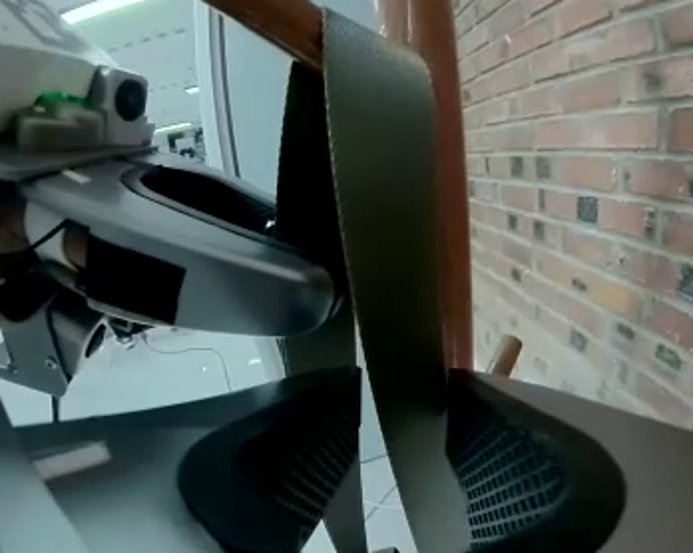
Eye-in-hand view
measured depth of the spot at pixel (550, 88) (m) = 0.343
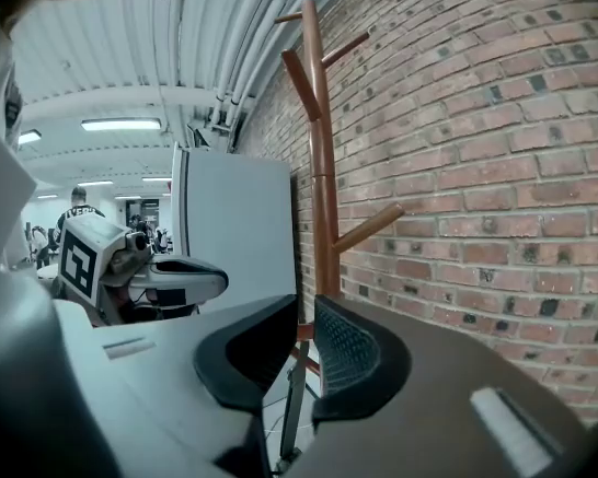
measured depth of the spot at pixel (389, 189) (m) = 0.433
